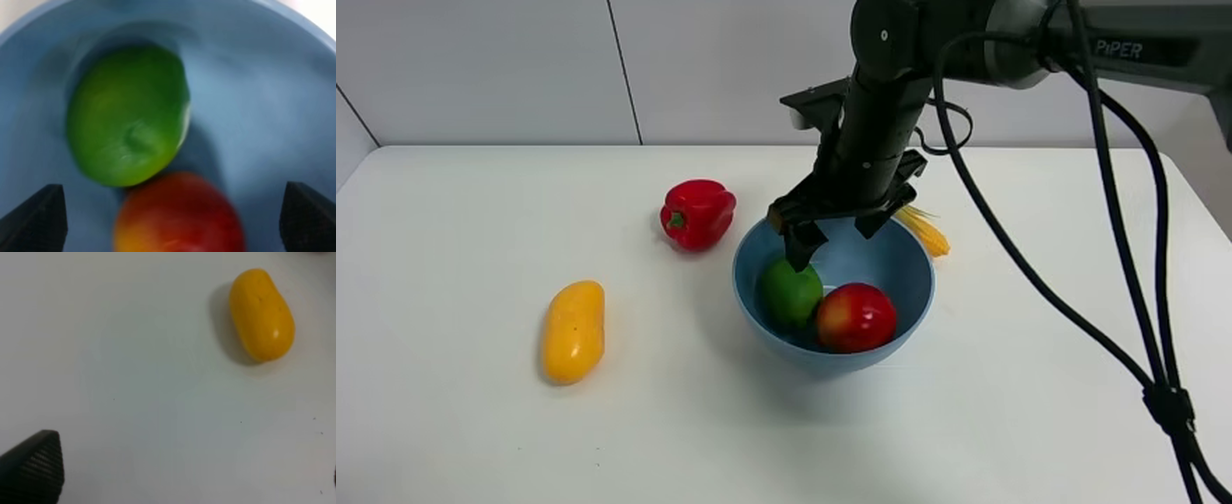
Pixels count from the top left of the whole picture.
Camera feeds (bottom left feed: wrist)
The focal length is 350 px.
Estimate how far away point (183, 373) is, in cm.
38.6
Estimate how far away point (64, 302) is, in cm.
42.7
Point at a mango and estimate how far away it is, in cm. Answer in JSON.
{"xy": [261, 314], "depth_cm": 35.9}
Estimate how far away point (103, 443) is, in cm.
34.4
